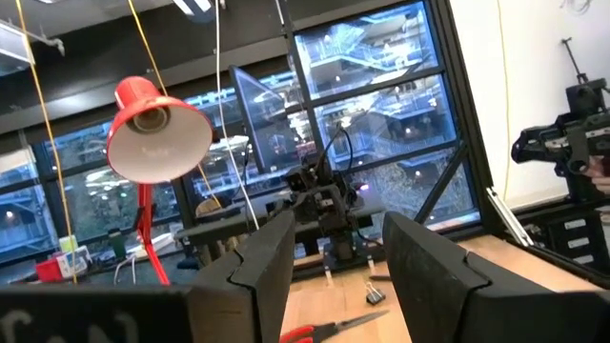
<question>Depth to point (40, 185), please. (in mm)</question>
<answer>2952 millimeters.</answer>
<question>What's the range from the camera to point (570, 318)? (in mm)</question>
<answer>39 millimeters.</answer>
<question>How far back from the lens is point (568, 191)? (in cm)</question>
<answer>74.8 centimeters.</answer>
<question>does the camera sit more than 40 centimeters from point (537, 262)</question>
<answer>Yes.</answer>
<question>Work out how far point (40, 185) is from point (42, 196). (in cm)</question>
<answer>11.2 centimeters.</answer>
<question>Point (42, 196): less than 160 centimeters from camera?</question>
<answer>No.</answer>
